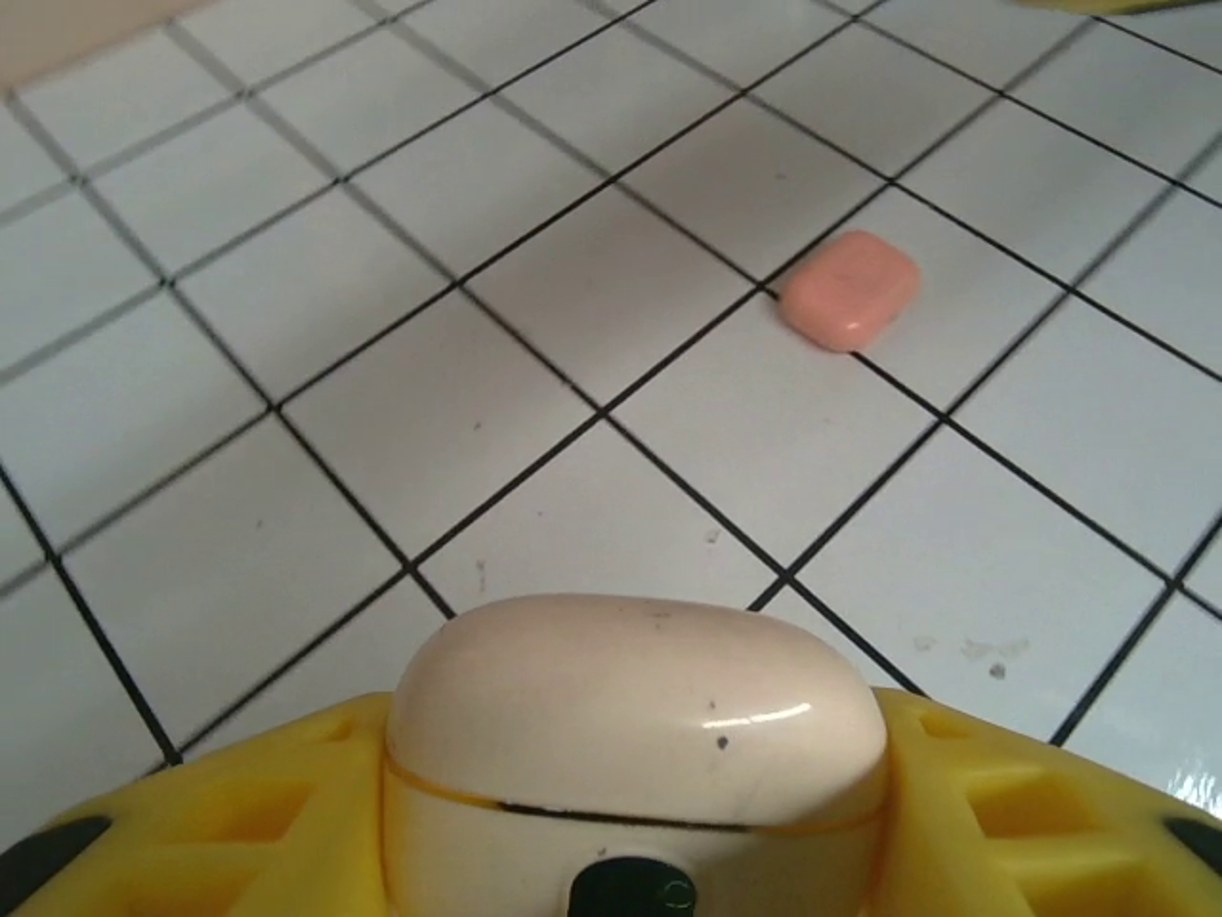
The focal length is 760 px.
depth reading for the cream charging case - 6.9 cm.
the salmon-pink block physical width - 5.9 cm.
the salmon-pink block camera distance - 32.0 cm.
